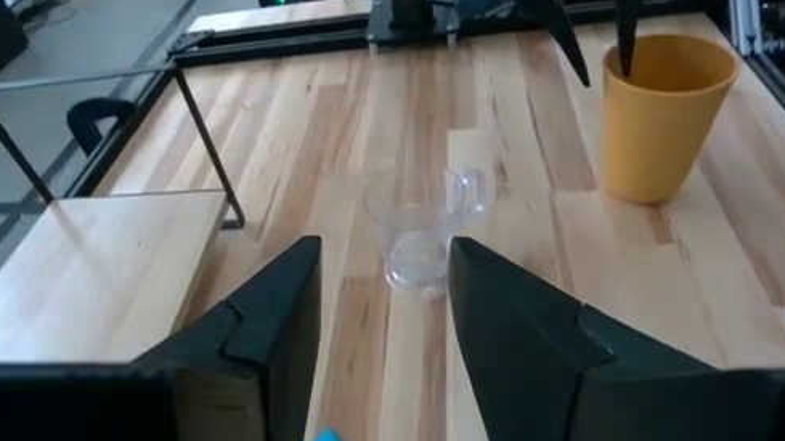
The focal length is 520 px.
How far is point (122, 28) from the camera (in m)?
3.371
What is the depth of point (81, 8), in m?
3.824
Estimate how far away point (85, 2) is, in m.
3.928
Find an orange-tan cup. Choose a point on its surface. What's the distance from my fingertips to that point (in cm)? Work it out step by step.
Where the fingertips would meet: pixel (395, 263), depth ≈ 11.0 cm
Orange-tan cup: pixel (662, 103), depth ≈ 36.9 cm
Forward = object depth - fingertip depth = 36.9 - 11.0 = 25.9 cm
Right of the fingertips ≈ 21.5 cm
Down from the fingertips ≈ -6.9 cm
Straight-line distance = √(forward² + right² + down²) = √(25.9² + 21.5² + (-6.9)²) = 34.4 cm
